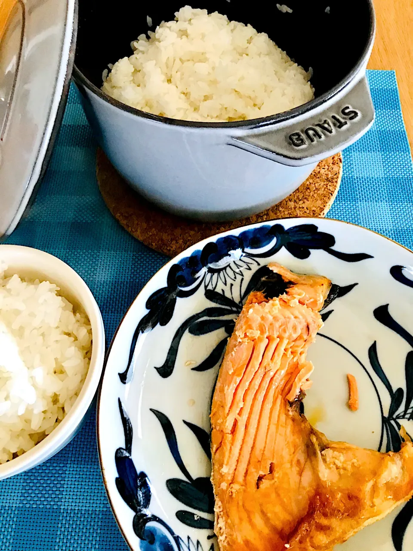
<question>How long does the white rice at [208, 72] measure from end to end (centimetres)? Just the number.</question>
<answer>12.0</answer>
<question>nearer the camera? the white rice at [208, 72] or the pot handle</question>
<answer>pot handle</answer>
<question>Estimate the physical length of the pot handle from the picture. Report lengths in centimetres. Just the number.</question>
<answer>7.0</answer>
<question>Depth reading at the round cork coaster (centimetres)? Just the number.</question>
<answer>41.6</answer>
